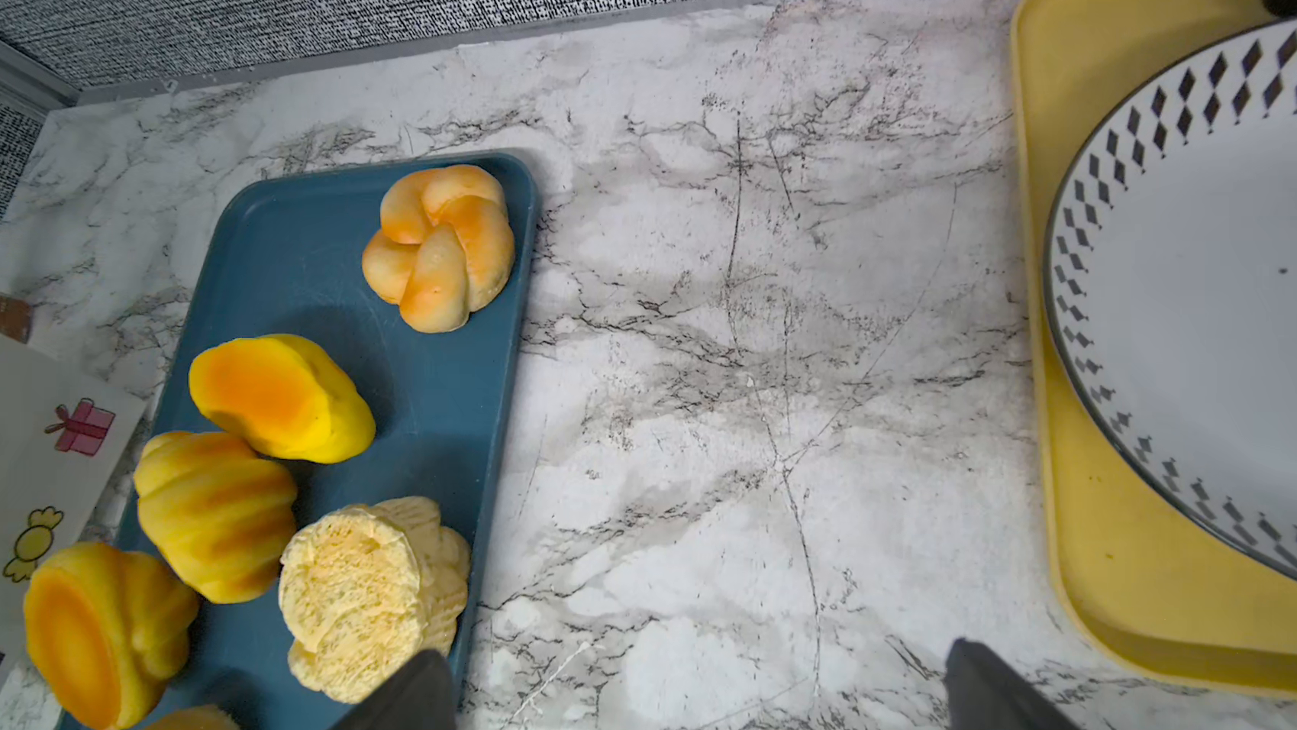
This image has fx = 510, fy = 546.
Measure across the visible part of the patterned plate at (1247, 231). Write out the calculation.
Actual size ≈ 19.1 cm
Opposite edges: (1246, 33), (1246, 553)
Apparent size = 553 − 33 = 520 px
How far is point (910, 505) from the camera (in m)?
0.228
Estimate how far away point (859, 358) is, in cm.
24.8
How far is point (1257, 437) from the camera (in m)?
0.198
